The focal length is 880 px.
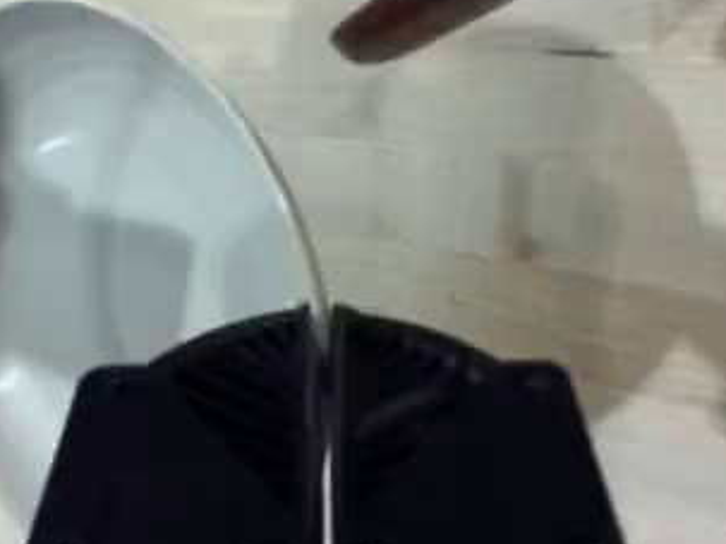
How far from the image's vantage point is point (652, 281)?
361 mm

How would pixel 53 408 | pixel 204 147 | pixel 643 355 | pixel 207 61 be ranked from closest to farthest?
pixel 204 147 < pixel 53 408 < pixel 643 355 < pixel 207 61

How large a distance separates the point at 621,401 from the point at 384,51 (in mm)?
251

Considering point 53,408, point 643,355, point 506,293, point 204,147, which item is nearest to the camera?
point 204,147

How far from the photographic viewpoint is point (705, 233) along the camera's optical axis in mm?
348

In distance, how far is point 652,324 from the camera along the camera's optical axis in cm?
36.2

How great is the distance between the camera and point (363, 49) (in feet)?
0.536

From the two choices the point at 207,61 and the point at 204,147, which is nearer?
the point at 204,147

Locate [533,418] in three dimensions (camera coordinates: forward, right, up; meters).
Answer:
(0.146, 0.028, -0.024)

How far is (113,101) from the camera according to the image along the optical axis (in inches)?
8.55

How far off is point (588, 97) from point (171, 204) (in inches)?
8.34

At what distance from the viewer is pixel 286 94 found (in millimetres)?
456

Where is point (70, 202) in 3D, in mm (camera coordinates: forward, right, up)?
(228, -78, 18)

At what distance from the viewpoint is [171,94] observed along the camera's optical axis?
8.35 inches

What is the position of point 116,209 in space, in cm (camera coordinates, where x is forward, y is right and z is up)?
(22.6, -6.5, 1.6)

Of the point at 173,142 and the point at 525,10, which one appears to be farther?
the point at 525,10

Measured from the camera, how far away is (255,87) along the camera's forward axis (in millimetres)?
467

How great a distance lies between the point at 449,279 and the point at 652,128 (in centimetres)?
11.2

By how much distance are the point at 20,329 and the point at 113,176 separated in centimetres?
5.1

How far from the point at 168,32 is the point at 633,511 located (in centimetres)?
35.1

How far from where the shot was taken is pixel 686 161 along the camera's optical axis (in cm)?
34.9

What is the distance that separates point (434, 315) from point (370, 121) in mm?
100

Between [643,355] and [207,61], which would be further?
[207,61]
